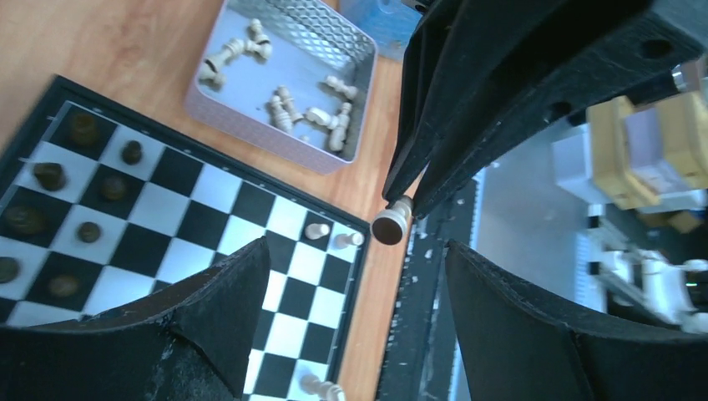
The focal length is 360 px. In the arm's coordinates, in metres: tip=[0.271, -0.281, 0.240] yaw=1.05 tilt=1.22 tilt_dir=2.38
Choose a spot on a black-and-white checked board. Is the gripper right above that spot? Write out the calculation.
Black-and-white checked board: pixel (199, 205)
Spot straight below the gripper: (225, 271)
Error right in the image ≈ -0.028 m
Error up in the image ≈ 0.055 m
Image right, in the arm's axes = (cos(yaw), sin(yaw)) = (cos(1.05), sin(1.05)) = (0.498, 0.867)
Image up, in the arm's axes = (-sin(yaw), cos(yaw)) = (-0.867, 0.498)
Move = error right · image right + error up · image up = -0.028 · (0.498, 0.867) + 0.055 · (-0.867, 0.498) = (-0.062, 0.003) m
Target = tip + move = (0.271, -0.281) + (-0.062, 0.003) = (0.209, -0.278) m
Length of the move = √((-0.062)² + 0.003²) = 0.062 m
Lined up (within 0.02 m)? 0.062 ≥ 0.02, so no
